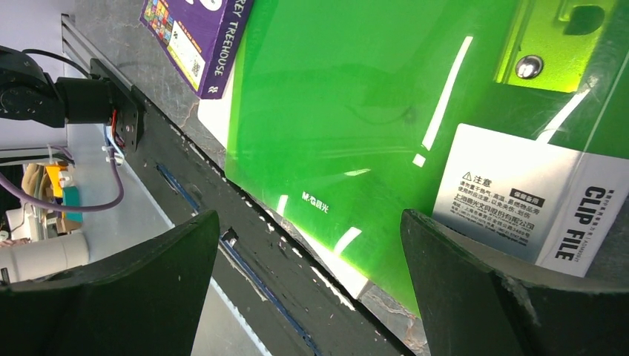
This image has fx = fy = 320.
[request] From the camera's view, is it untrue that the purple book at (200, 37) is not to the right of the green clip file at (348, 111)?
(A) yes (B) no
[reply] B
[request] Suppose the green clip file at (348, 111) is pushed on its left side, camera view. Does it slide toward the purple book at (200, 37)?
(A) no (B) yes
[reply] A
